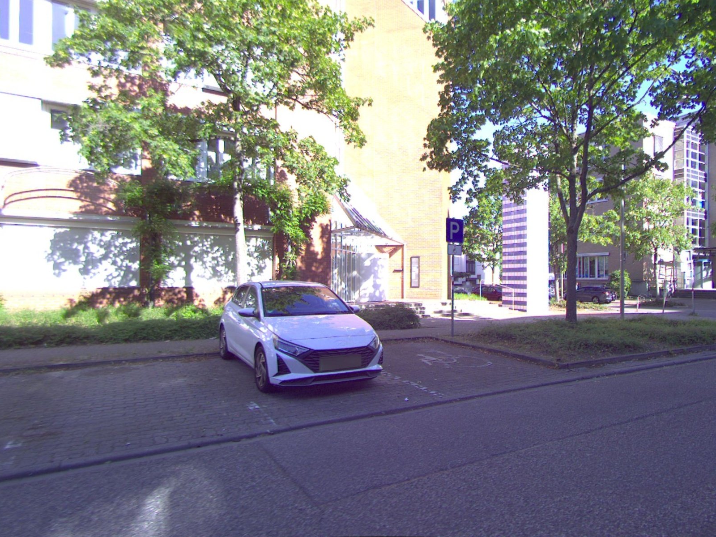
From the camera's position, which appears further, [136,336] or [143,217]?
[143,217]

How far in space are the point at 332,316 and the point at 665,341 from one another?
27.3ft

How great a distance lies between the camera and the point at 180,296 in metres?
16.1

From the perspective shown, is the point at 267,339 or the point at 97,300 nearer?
the point at 267,339

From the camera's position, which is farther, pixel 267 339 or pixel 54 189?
pixel 54 189

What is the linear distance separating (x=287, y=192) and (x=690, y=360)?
12.9 metres

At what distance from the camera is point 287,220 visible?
55.0 ft

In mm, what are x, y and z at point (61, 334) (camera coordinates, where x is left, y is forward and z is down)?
(6520, 10154, 1392)

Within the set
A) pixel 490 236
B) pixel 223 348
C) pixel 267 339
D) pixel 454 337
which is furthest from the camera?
pixel 490 236

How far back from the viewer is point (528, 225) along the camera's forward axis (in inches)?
876

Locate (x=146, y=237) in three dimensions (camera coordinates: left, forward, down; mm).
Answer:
(6913, 14958, -983)

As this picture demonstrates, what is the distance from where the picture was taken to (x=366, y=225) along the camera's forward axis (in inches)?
705

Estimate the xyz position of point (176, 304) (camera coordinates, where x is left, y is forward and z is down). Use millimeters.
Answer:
(5941, 14853, 1138)

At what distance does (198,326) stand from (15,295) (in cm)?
686

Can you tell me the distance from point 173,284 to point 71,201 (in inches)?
154

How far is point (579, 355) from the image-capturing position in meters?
8.13

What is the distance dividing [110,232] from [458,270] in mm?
50764

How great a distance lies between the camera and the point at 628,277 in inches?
1606

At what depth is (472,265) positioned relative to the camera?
73010 mm

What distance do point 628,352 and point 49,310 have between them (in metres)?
15.1

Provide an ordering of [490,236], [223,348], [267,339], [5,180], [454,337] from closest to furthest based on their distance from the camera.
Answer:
1. [267,339]
2. [223,348]
3. [454,337]
4. [5,180]
5. [490,236]

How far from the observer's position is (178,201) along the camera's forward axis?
14.8 meters

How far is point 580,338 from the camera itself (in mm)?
8989
